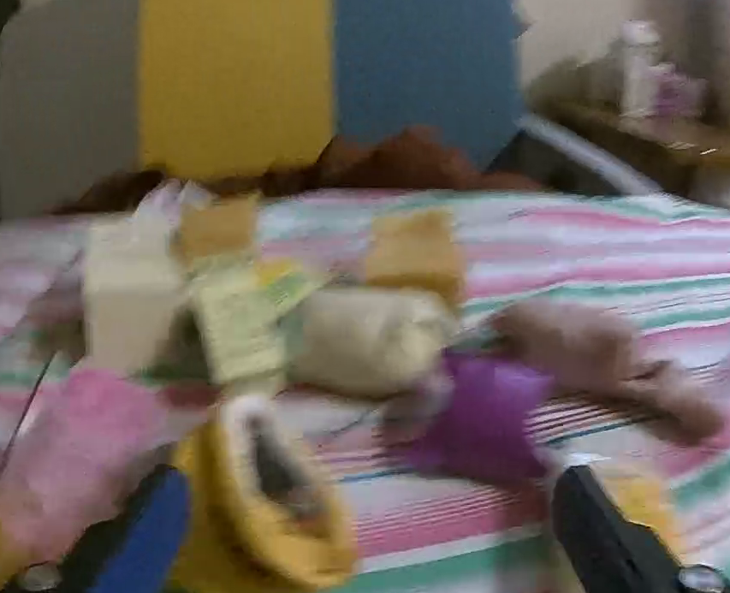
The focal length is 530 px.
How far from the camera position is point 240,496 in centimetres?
11.4

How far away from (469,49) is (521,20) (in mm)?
292

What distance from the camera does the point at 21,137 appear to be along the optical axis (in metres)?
0.908

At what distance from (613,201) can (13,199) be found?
111.3 cm

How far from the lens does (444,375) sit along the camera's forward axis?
24.3 cm

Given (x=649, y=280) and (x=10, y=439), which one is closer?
(x=10, y=439)

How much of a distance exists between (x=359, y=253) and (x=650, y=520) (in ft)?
0.922

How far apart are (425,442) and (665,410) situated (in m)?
0.123

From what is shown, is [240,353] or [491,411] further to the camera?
[240,353]

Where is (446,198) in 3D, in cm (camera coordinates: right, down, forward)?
(7.6, -9.2, 48.7)

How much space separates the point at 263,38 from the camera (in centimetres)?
89.8

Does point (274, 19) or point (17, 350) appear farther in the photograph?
point (274, 19)

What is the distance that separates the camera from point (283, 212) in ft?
1.513

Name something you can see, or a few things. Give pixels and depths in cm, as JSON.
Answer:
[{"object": "cracker packet", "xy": [641, 503], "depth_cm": 16.3}, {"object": "purple cloth", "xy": [483, 418], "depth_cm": 20.5}, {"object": "beige rolled cloth", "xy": [381, 341], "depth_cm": 23.7}]

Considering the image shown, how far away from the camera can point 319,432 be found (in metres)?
0.229

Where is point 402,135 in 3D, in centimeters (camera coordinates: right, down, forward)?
(4.0, -17.4, 55.0)

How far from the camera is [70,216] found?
0.660 m

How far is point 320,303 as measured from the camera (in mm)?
256
